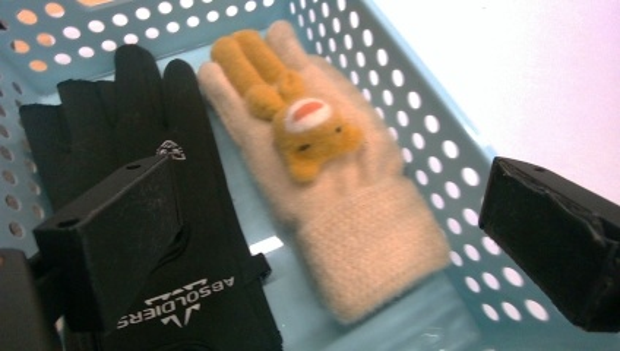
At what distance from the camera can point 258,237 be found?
188 millimetres

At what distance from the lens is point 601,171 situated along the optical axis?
0.751 ft

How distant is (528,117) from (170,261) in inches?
10.54

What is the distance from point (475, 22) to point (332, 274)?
27.0 centimetres

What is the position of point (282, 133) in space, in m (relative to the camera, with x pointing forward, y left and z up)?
(0.157, 0.013, 0.021)

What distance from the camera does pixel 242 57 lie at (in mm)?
204

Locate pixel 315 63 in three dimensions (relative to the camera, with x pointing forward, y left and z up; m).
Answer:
(0.203, -0.003, 0.072)

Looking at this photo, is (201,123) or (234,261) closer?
(234,261)

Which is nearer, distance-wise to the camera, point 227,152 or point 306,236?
point 306,236

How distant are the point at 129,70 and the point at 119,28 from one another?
0.04 meters

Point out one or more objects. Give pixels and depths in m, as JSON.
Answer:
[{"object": "cream glove", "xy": [344, 212], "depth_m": 0.154}]

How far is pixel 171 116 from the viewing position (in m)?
0.18

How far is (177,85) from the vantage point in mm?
195

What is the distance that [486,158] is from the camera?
0.432ft

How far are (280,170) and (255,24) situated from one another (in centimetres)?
15.2

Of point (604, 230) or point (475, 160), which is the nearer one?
point (604, 230)

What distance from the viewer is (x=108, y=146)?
0.17m

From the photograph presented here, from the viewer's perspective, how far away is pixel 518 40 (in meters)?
0.28
